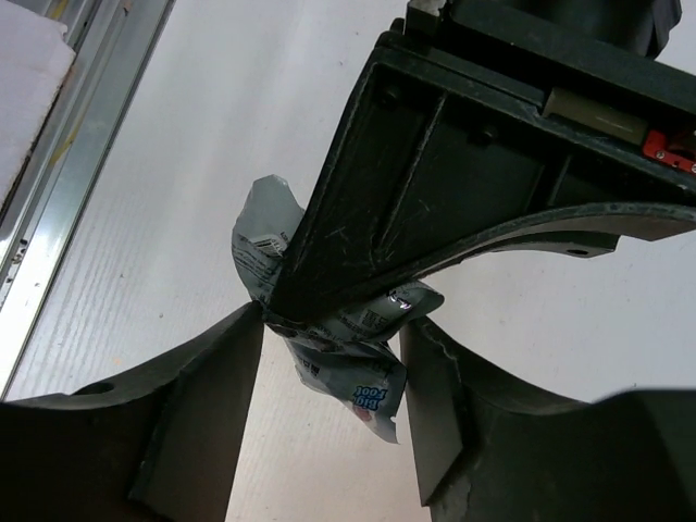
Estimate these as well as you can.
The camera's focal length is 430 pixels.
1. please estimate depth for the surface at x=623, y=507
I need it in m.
~0.036 metres
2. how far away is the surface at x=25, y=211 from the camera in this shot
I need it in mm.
~281 millimetres
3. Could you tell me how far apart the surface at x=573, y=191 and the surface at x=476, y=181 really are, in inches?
~1.0 inches
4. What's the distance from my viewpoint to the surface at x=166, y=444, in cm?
~7.4 centimetres
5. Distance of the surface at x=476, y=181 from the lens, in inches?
~4.7 inches
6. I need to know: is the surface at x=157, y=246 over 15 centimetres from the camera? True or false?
true
